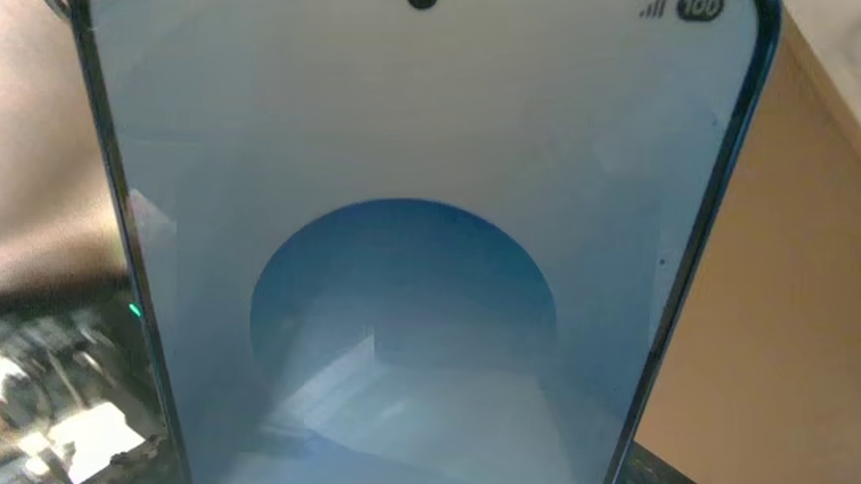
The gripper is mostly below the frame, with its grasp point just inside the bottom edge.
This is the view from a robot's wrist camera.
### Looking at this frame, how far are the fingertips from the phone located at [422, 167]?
Approximately 5.7 centimetres.

